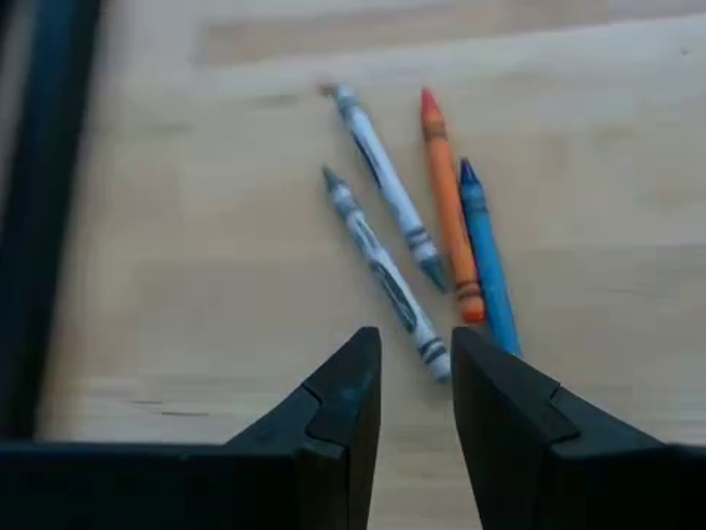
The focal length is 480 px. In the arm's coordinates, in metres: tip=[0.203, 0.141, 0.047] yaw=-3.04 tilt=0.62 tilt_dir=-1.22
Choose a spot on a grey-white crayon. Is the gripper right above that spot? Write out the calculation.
Grey-white crayon: at (355, 118)
Where the gripper would land: (436, 365)
Offset right in the picture ≈ -0.027 m
Offset up in the picture ≈ 0.095 m
Picture right, in the arm's axes = (cos(yaw), sin(yaw)) = (cos(-3.04), sin(-3.04)) = (-0.995, -0.101)
Picture up, in the arm's axes = (-sin(yaw), cos(yaw)) = (0.101, -0.995)
Move = offset right * picture right + offset up * picture up = -0.027 * (-0.995, -0.101) + 0.095 * (0.101, -0.995) = (0.036, -0.092) m
Target = tip + move = (0.203, 0.141) + (0.036, -0.092) = (0.239, 0.049) m
Length of the move = sqrt(0.036^2 + (-0.092)^2) = 0.099 m
Lined up (within 0.02 m)? 0.099 >= 0.02, so no
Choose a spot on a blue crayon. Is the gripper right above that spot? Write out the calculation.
Blue crayon: at (499, 315)
Where the gripper would land: (436, 365)
Offset right in the picture ≈ 0.023 m
Offset up in the picture ≈ 0.016 m
Picture right, in the arm's axes = (cos(yaw), sin(yaw)) = (cos(-3.04), sin(-3.04)) = (-0.995, -0.101)
Picture up, in the arm's axes = (-sin(yaw), cos(yaw)) = (0.101, -0.995)
Move = offset right * picture right + offset up * picture up = 0.023 * (-0.995, -0.101) + 0.016 * (0.101, -0.995) = (-0.021, -0.018) m
Target = tip + move = (0.203, 0.141) + (-0.021, -0.018) = (0.182, 0.123) m
Length of the move = sqrt((-0.021)^2 + (-0.018)^2) = 0.028 m
Lined up (within 0.02 m)? 0.028 >= 0.02, so no
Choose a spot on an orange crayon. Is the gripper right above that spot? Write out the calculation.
Orange crayon: at (434, 122)
Where the gripper would land: (436, 365)
Offset right in the picture ≈ 0.003 m
Offset up in the picture ≈ 0.089 m
Picture right, in the arm's axes = (cos(yaw), sin(yaw)) = (cos(-3.04), sin(-3.04)) = (-0.995, -0.101)
Picture up, in the arm's axes = (-sin(yaw), cos(yaw)) = (0.101, -0.995)
Move = offset right * picture right + offset up * picture up = 0.003 * (-0.995, -0.101) + 0.089 * (0.101, -0.995) = (0.006, -0.089) m
Target = tip + move = (0.203, 0.141) + (0.006, -0.089) = (0.209, 0.052) m
Length of the move = sqrt(0.006^2 + (-0.089)^2) = 0.089 m
Lined up (within 0.02 m)? 0.089 >= 0.02, so no
